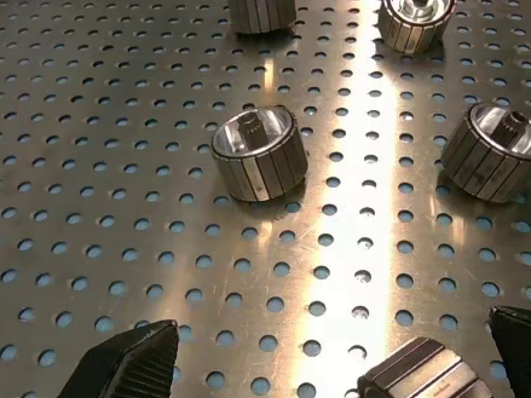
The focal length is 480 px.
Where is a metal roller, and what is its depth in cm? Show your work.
Pixel: (498, 149)
Edge pixels: (468, 191), (522, 114)
Size in pixels = sqrt((522 - 468)^2 + (191 - 114)^2) = 94 px
Physical size ≈ 3.6 cm
Depth = focal length * physical size / size in pixels = 480 * 3.6 / 94 = 18.4 cm
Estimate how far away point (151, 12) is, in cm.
28.4
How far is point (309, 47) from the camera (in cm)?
25.7
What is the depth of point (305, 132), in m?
0.222
